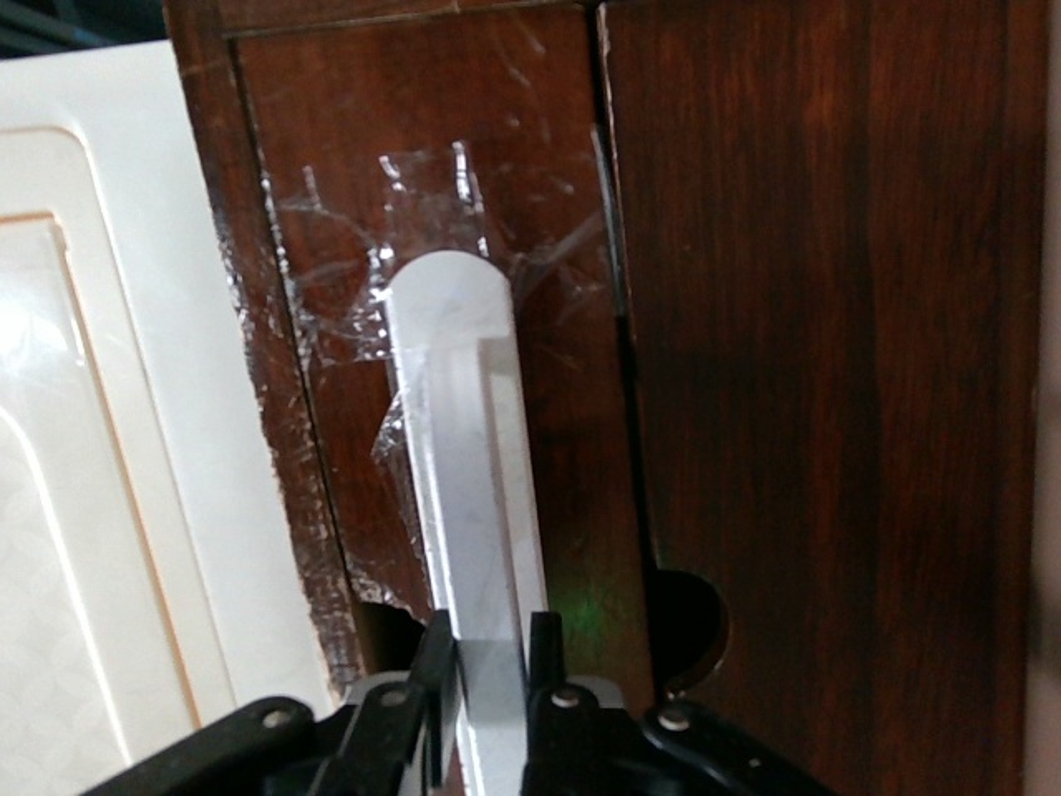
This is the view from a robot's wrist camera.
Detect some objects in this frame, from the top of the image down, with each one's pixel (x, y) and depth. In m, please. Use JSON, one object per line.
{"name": "clear tape", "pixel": [433, 199], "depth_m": 0.152}
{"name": "dark wooden cabinet", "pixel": [781, 425], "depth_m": 0.170}
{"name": "white panel door", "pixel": [150, 591], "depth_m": 0.179}

